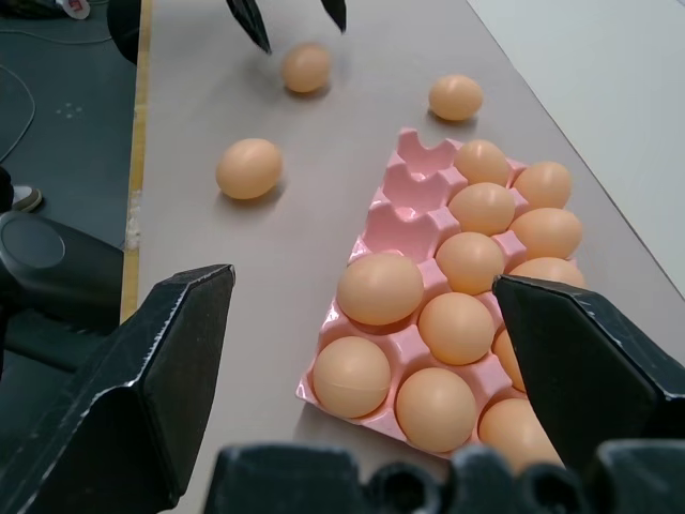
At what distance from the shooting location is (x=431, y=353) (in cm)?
22.1

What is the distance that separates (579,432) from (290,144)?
1.016 ft

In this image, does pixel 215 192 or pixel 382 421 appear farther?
pixel 215 192

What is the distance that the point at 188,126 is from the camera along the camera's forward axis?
344 millimetres

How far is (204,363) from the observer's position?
3.14 inches

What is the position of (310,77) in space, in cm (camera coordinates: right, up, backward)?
(-2.4, 15.3, -36.8)

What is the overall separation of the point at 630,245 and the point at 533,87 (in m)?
0.21

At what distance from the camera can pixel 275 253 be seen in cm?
28.3

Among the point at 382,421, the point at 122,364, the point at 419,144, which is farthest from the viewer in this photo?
the point at 419,144

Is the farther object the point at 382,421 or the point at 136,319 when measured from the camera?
the point at 382,421

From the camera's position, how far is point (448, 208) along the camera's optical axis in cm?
28.9

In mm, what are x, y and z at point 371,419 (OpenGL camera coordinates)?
(16, -77, -198)

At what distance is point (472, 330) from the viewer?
0.22 m

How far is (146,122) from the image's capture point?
0.34 meters

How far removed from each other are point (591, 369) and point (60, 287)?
0.46m

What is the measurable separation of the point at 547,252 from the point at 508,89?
243 mm

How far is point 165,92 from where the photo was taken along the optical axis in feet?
1.20

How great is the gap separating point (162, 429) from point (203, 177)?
0.28 m

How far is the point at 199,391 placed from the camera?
0.08 m

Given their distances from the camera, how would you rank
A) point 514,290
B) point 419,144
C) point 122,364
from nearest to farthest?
point 122,364 < point 514,290 < point 419,144

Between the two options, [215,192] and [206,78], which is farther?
[206,78]

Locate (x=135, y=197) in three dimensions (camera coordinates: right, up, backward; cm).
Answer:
(-14.2, 3.9, -29.5)

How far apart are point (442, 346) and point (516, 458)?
0.06 meters
